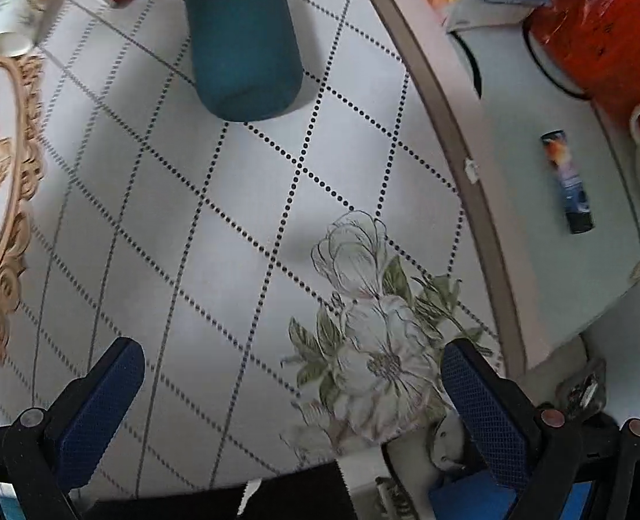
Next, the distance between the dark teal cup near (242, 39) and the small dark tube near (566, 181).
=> 10.1 inches
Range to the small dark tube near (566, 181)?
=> 9.0 inches
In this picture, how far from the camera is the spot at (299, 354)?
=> 8.9 inches
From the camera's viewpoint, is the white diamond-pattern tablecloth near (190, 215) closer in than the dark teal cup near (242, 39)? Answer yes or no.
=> No
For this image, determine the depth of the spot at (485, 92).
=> 9.0 inches
